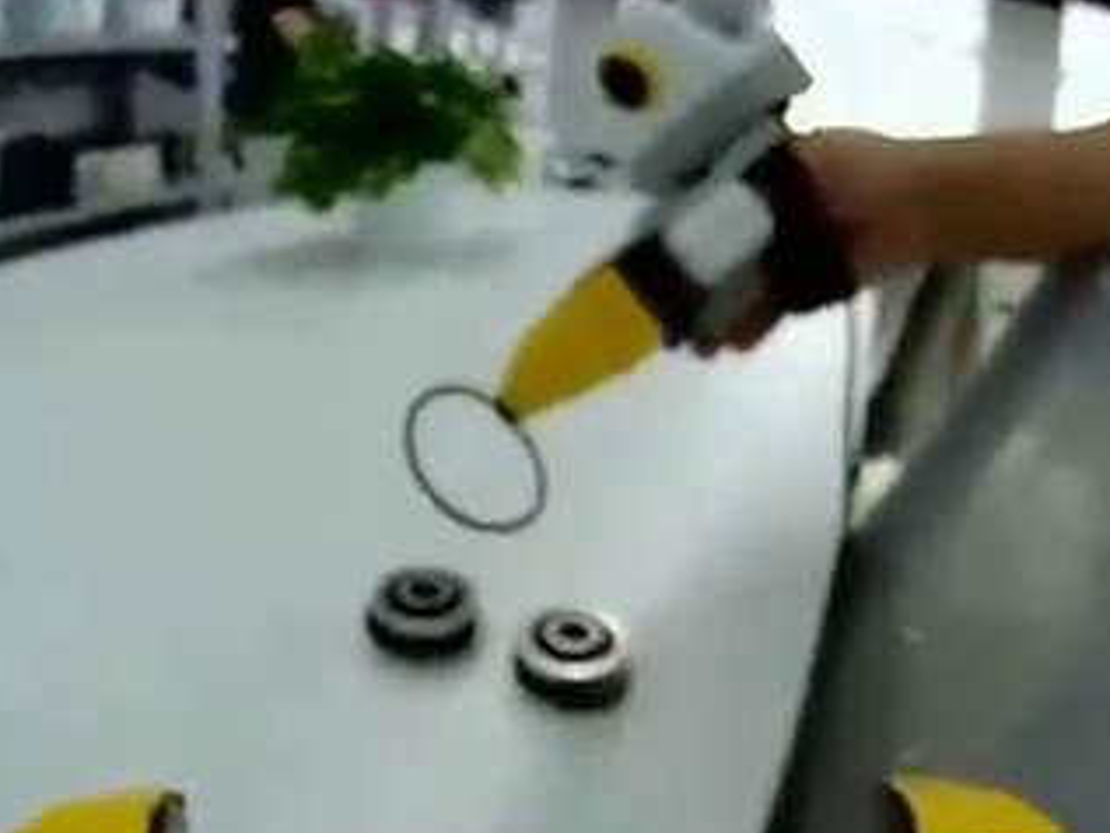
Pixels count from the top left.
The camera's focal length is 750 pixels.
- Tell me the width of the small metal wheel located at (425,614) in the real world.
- About 4.2 centimeters.
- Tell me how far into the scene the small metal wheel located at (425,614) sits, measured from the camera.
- About 27.4 centimeters.
